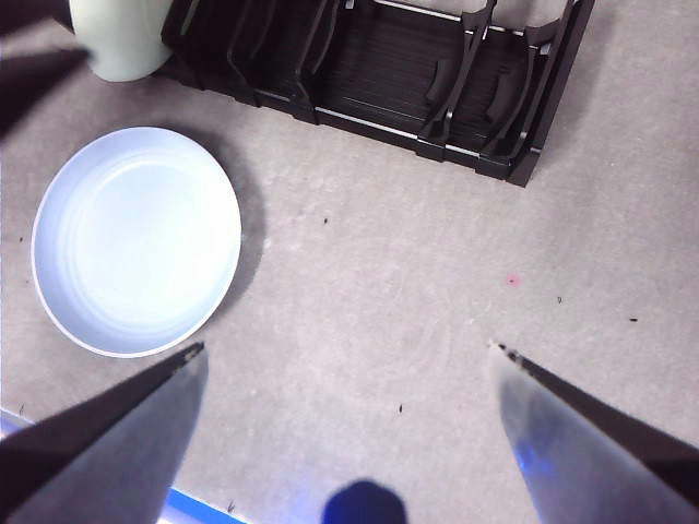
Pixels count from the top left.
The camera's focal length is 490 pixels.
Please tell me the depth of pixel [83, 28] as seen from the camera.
Depth: 12.7 inches.
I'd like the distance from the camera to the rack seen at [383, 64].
16.5 inches.
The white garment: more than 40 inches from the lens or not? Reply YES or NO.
This image doesn't seem to have a white garment in it.
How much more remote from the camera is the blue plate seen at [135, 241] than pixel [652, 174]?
Looks like 3.0 inches.
